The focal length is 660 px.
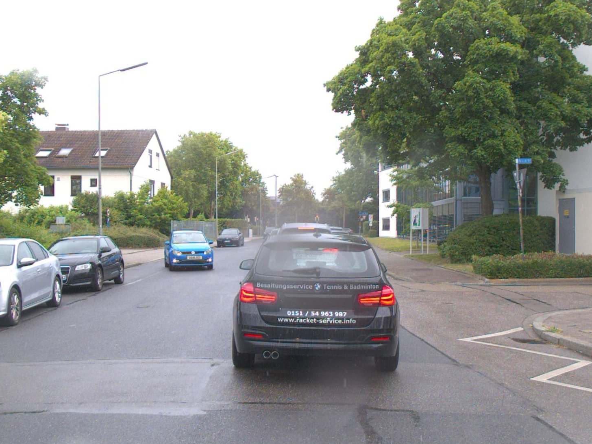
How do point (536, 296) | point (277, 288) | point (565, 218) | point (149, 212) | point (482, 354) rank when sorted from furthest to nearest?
1. point (149, 212)
2. point (565, 218)
3. point (536, 296)
4. point (482, 354)
5. point (277, 288)

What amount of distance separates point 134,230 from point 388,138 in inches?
941

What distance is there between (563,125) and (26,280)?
20.6 metres

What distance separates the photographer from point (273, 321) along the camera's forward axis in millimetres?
6241

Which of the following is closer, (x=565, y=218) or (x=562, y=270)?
(x=562, y=270)

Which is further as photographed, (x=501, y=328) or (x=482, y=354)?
(x=501, y=328)

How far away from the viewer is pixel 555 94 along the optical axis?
27.6 m

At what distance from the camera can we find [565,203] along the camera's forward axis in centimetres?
2693

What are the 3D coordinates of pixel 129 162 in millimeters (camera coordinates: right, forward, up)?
(-14386, 56344, 4895)

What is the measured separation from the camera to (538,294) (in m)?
16.0

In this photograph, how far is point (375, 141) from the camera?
2977cm

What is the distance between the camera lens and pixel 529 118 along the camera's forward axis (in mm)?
25527

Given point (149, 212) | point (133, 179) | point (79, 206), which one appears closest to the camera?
point (79, 206)

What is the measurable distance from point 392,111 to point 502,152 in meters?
6.30

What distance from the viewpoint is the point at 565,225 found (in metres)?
27.0

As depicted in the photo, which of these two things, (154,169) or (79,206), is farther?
(154,169)

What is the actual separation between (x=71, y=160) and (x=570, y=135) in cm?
4318

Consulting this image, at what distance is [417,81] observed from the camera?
24.8m

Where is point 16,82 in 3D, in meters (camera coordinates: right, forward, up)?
(-10.95, 25.59, 5.20)

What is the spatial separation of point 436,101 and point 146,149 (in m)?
39.4

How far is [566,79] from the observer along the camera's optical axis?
26.7 meters

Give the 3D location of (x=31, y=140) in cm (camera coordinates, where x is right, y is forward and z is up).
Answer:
(-1117, 2749, 326)

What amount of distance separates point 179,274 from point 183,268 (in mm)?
2012
